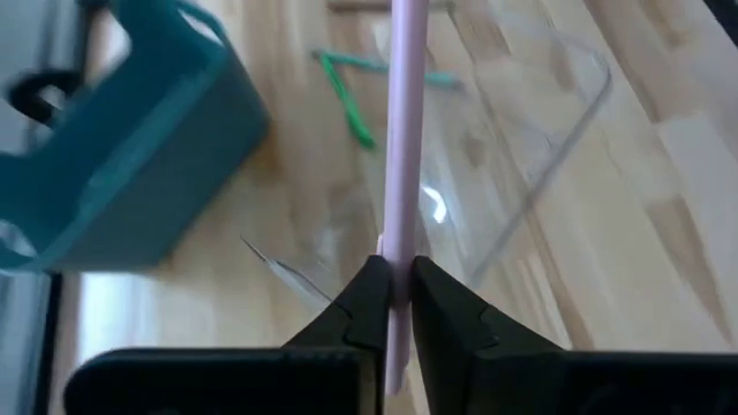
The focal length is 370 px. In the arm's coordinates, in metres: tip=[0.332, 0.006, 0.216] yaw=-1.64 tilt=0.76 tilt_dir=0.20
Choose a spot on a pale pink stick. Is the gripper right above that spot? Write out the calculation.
Pale pink stick: pixel (408, 173)
Where the gripper would land: (449, 330)
Offset right in the picture ≈ 0.006 m (as if seen from straight overhead; perspective puts the point's pixel left of the landing spot)
Offset up in the picture ≈ 0.021 m
Picture right, in the arm's axes = (cos(yaw), sin(yaw)) = (cos(-1.64), sin(-1.64)) = (-0.069, -0.998)
Picture up, in the arm's axes = (-sin(yaw), cos(yaw)) = (0.998, -0.069)
Move = offset right × picture right + offset up × picture up = 0.006 × (-0.069, -0.998) + 0.021 × (0.998, -0.069) = (0.021, -0.007) m
Goal = tip + move = (0.332, 0.006) + (0.021, -0.007) = (0.353, -0.001) m
Length of the move = √(0.021² + (-0.007)²) = 0.022 m
Lined up (within 0.02 m)? 0.022 ≥ 0.02, so no
